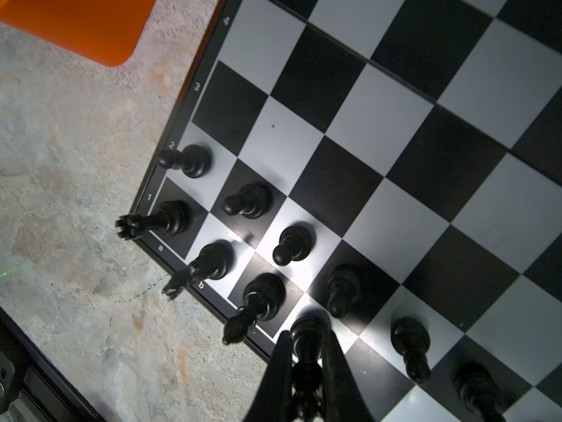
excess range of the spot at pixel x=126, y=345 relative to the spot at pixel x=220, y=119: 2.7in
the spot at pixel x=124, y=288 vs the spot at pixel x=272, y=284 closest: the spot at pixel x=272, y=284
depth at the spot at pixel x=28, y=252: 8.5in
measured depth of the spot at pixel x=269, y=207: 4.6in
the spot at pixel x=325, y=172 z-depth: 4.2in
